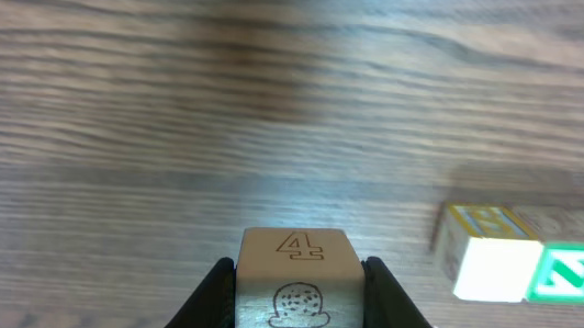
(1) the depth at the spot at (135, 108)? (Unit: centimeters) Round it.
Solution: Approximately 15 cm.
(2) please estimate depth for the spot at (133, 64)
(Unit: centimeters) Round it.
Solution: Approximately 14 cm.
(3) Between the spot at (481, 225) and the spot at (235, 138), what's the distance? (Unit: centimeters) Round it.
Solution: Approximately 11 cm.
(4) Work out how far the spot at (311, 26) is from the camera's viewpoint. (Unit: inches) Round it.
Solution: Approximately 5 in.
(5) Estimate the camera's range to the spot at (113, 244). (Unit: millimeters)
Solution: Approximately 180 mm.
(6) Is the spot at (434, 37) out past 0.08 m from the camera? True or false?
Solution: True.
